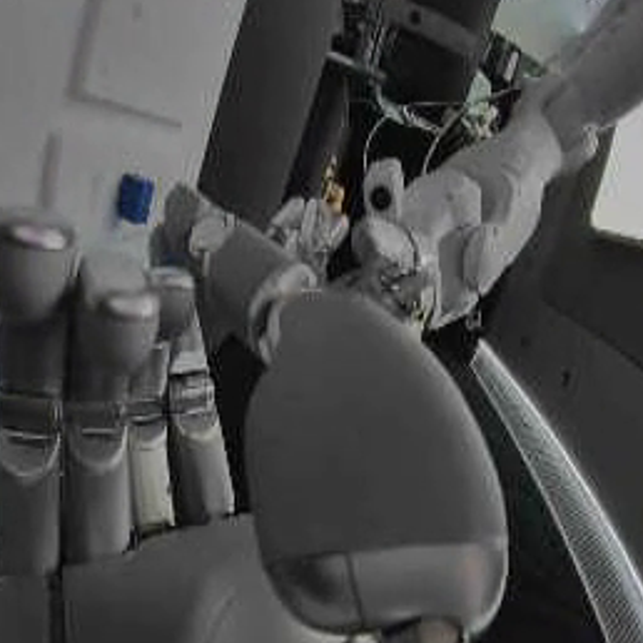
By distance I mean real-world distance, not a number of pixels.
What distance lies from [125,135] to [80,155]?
34 mm

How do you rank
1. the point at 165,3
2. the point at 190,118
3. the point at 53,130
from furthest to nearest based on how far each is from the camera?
the point at 190,118, the point at 165,3, the point at 53,130

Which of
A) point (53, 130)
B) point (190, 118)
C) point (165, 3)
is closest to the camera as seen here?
point (53, 130)

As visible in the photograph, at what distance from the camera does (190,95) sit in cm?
20.4

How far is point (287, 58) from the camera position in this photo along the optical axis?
1.285 feet

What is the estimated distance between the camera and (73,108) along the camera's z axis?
11.2 centimetres

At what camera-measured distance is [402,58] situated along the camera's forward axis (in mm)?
1093

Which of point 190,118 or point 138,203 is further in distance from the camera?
point 190,118

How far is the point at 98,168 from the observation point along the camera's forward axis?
0.14m

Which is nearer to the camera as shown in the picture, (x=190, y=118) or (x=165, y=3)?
(x=165, y=3)

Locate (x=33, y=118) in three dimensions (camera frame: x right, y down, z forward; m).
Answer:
(-0.114, -0.071, 0.094)

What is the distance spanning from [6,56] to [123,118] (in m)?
0.08

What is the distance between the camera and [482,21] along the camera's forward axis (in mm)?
948

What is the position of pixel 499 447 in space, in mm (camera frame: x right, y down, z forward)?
(1314, 698, 2253)

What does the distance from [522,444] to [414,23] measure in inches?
97.30

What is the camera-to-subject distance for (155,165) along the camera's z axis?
19.5 cm

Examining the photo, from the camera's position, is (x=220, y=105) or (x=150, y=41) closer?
(x=150, y=41)

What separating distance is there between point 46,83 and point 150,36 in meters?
0.07

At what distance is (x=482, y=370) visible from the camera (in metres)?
3.35

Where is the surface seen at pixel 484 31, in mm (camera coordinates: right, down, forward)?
(614, -781, 969)

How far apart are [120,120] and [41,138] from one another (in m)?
0.05

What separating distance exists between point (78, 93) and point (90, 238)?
0.07 m

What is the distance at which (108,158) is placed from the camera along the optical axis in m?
0.14
